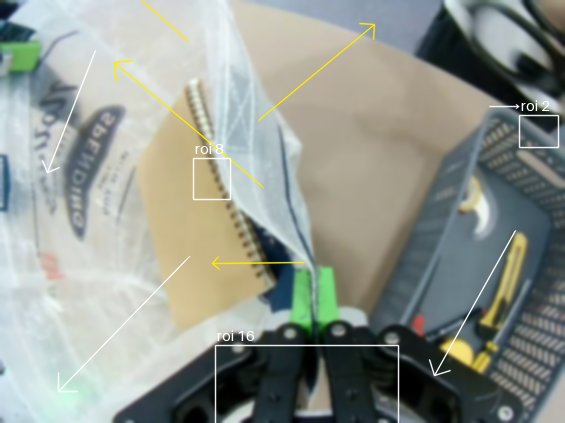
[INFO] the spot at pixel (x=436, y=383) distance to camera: 7.5 cm
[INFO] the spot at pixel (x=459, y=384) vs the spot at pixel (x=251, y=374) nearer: the spot at pixel (x=459, y=384)
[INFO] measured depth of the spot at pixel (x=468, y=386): 7.0 cm
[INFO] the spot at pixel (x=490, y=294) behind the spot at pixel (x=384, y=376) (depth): 20.0 cm
